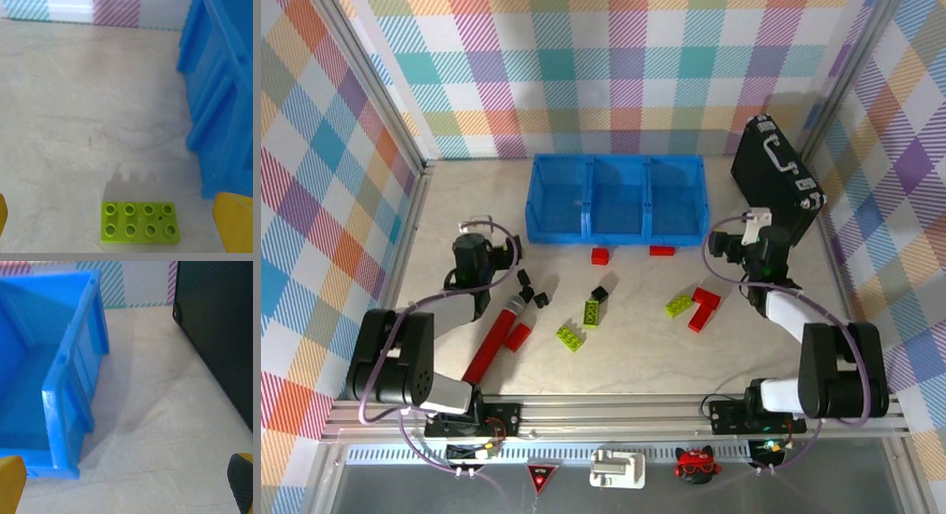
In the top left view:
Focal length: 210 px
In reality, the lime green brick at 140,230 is 3.1 cm wide.
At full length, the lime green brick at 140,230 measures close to 6.2 cm.
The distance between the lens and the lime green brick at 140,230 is 16.4 cm.
